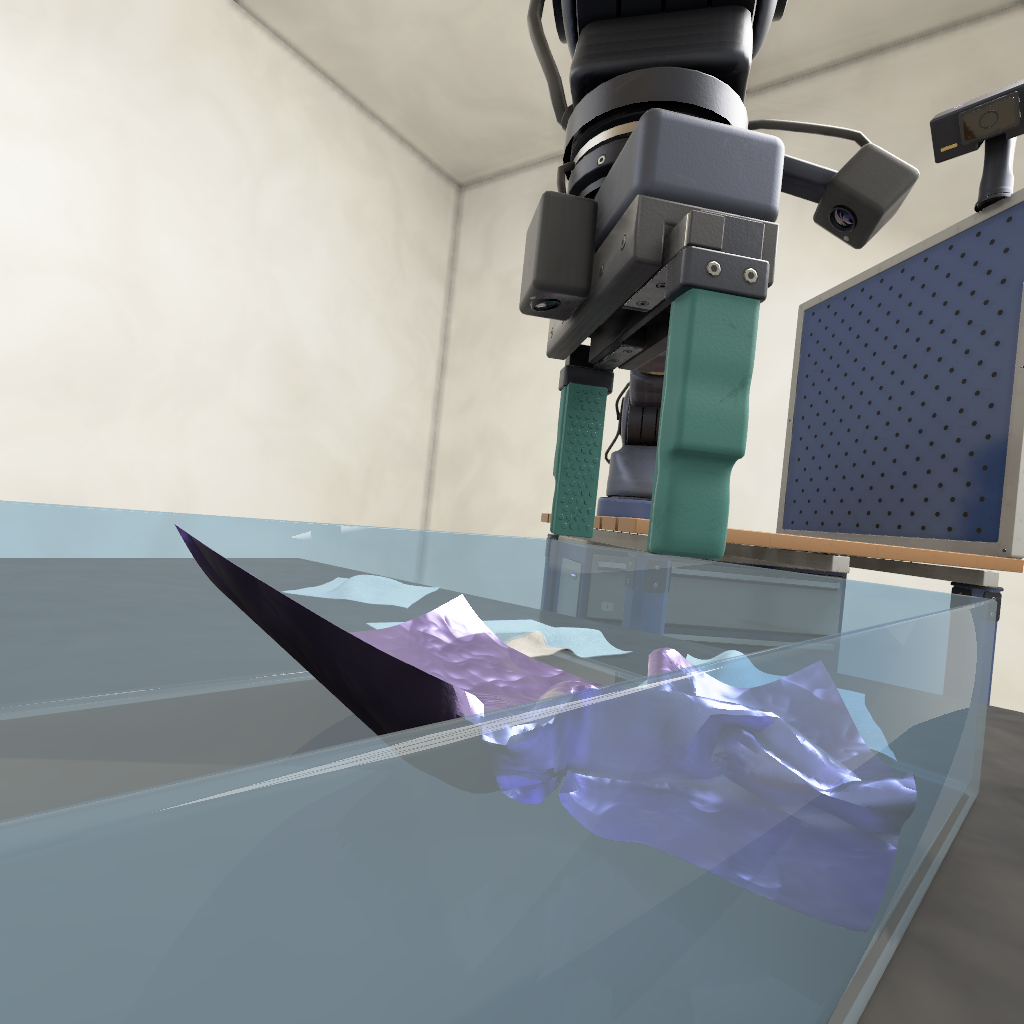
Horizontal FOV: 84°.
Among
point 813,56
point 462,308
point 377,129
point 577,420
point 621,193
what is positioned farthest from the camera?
point 462,308

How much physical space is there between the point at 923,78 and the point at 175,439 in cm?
287.5

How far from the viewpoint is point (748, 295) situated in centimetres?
15.6

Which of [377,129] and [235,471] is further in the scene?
[377,129]

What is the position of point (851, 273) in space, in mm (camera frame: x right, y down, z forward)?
(1203, -845, 2002)

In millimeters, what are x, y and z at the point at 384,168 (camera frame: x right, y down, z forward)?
(-607, -1635, 2689)

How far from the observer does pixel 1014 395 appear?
2.837ft

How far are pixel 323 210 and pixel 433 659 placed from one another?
8.666 ft

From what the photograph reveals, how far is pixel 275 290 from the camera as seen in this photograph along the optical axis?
2.293 m

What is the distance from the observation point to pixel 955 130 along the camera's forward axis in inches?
35.89

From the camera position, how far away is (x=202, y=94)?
201.1 cm

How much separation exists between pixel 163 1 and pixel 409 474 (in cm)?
196.5

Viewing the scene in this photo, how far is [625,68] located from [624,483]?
892 mm

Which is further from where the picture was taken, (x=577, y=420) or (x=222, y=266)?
(x=222, y=266)

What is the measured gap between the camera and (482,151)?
278.7 cm

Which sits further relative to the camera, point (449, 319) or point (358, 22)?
point (449, 319)

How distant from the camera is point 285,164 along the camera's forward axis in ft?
7.495

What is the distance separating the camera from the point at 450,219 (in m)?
3.079

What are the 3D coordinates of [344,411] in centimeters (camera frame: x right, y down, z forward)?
(-77.5, -46.5, 261.4)

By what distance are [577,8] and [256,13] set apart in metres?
2.720

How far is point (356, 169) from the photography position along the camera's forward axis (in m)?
2.562

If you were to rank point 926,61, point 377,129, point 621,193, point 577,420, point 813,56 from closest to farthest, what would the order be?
point 621,193 → point 577,420 → point 926,61 → point 813,56 → point 377,129

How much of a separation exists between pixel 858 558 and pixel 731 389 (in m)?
1.102
